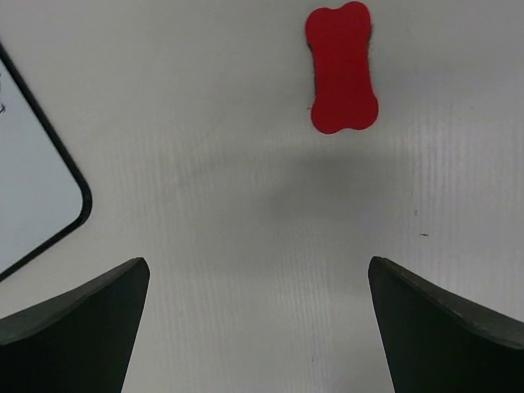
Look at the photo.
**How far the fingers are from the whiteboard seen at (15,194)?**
Around 26.3 cm.

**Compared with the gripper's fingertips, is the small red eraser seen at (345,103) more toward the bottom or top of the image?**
Top.

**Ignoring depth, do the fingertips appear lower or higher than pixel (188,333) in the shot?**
Higher.

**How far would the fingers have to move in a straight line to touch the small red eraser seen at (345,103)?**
Around 13.0 cm.

